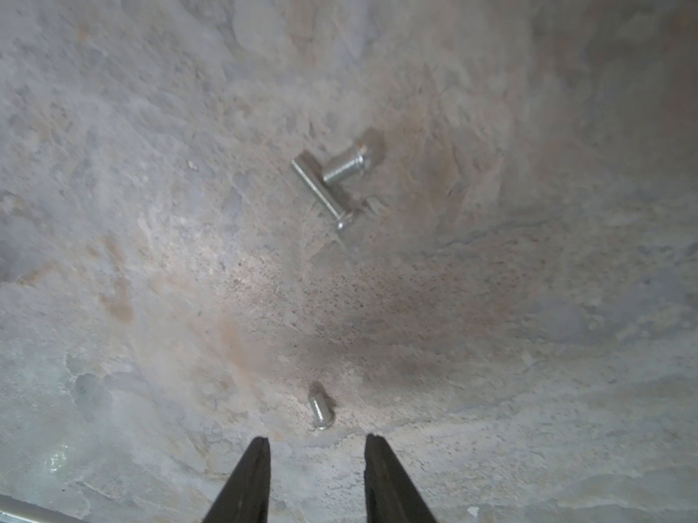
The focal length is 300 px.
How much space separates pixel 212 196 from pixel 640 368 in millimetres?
151

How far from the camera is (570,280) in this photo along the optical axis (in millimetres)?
101

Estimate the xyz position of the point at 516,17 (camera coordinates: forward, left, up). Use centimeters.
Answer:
(7.7, -3.8, 5.2)

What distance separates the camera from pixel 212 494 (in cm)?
13.5

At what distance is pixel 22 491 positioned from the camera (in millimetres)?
134

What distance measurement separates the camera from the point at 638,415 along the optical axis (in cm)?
12.0

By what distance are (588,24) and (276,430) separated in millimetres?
150

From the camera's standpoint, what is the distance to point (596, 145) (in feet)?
0.29

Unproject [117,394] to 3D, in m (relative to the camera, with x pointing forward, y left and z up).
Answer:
(0.113, 0.096, -0.051)

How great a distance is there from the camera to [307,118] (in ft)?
0.27

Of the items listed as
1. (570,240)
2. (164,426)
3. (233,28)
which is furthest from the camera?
(164,426)

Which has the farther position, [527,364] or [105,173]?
[527,364]

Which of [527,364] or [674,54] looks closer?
[674,54]

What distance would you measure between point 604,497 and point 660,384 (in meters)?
0.06

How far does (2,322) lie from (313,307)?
0.396 ft

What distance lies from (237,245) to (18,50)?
7.3cm

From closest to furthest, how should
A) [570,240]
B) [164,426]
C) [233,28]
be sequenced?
[233,28] → [570,240] → [164,426]

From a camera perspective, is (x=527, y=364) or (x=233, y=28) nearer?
(x=233, y=28)

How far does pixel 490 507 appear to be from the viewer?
0.14 m

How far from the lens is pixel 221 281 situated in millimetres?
97

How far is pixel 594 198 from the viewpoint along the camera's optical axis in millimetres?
92

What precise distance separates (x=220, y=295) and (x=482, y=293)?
0.09 metres

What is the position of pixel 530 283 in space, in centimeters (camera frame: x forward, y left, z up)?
(10.1, -5.6, -0.7)
